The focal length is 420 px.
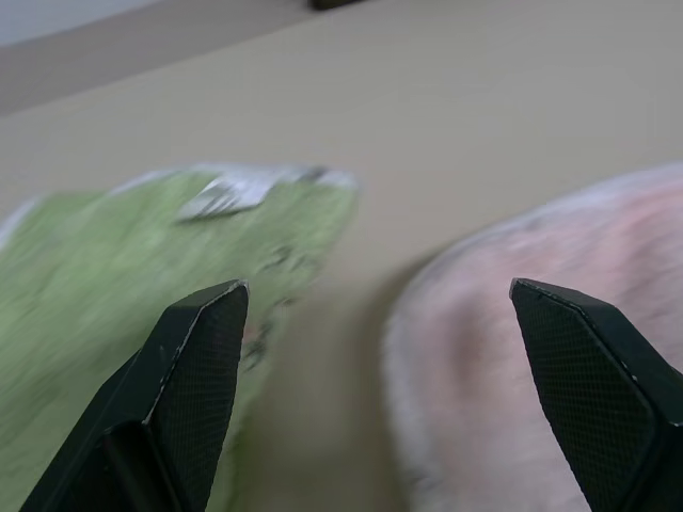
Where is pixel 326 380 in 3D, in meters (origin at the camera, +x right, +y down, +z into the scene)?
(-0.005, 0.041, 0.140)

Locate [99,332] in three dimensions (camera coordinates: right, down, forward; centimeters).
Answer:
(-7.9, 2.4, 13.6)

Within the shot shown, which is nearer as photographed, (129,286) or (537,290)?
(537,290)

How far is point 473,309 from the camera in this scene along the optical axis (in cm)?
14.7

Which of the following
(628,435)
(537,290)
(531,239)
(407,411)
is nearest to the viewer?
(628,435)

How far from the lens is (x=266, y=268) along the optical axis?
0.15 meters

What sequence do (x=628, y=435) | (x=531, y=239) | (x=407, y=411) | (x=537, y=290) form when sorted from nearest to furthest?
(x=628, y=435) < (x=537, y=290) < (x=407, y=411) < (x=531, y=239)

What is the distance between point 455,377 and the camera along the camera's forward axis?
0.13m

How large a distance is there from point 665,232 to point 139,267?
0.19 metres

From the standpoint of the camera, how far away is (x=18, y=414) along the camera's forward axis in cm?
11.8

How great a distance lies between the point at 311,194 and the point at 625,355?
12.8 centimetres

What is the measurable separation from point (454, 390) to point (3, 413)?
0.13 metres

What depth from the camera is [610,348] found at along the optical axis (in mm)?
67

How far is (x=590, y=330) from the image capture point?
72 mm

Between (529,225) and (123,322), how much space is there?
15.3cm

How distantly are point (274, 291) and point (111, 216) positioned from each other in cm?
8.8

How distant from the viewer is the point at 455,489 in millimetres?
113

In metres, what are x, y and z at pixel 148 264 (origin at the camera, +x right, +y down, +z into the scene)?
(-0.071, 0.002, 0.154)

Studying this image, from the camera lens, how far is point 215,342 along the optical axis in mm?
80

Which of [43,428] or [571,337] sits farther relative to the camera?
[43,428]

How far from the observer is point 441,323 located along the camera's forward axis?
0.15 m

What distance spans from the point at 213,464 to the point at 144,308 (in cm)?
8.0

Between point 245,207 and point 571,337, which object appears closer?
point 571,337
